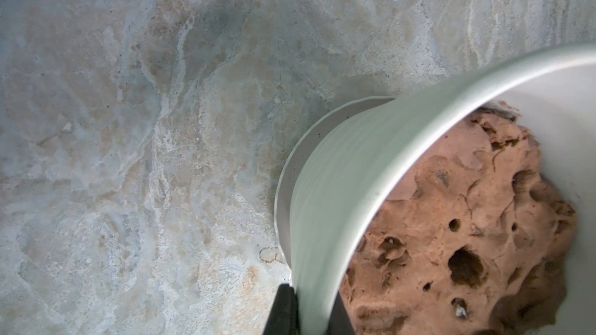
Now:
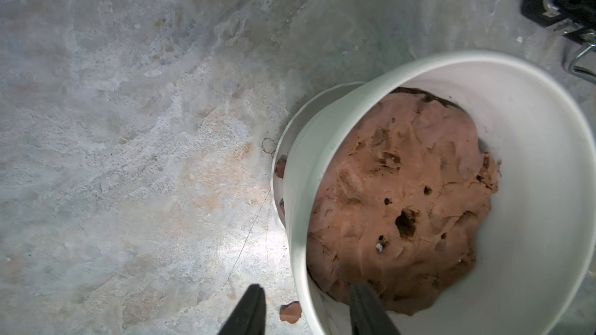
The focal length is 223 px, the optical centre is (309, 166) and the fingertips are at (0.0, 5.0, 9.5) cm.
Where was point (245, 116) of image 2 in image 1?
[228, 250]
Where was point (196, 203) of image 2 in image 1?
out of view
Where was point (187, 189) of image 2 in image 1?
out of view
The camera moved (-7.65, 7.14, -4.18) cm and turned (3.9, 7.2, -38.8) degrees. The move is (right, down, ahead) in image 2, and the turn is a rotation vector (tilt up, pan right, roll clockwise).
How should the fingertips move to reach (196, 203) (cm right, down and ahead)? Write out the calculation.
In image 1: out of view, so can't triangulate
Depth by eye: about 26.7 cm
Right of the camera: about -13.4 cm
Down from the camera: about 4.1 cm
Offset = (right, down, depth) - fingertips = (-13.4, 4.1, 26.7) - (0.0, 5.0, 9.5) = (-13.4, -0.9, 17.2) cm
Between the fingers? no
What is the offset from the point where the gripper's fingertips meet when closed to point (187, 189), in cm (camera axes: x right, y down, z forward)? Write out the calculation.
In image 1: out of view, so can't triangulate
Depth by eye: about 26.3 cm
Right of the camera = (x - centre x) * depth / focal length = (187 - 309) * 26.3 / 223 = -14.4 cm
Down from the camera = (y - centre y) * depth / focal length = (189 - 166) * 26.3 / 223 = 2.7 cm
Offset = (right, down, depth) - fingertips = (-14.4, 2.7, 26.3) - (0.0, 5.0, 9.5) = (-14.4, -2.3, 16.8) cm
Between the fingers? no
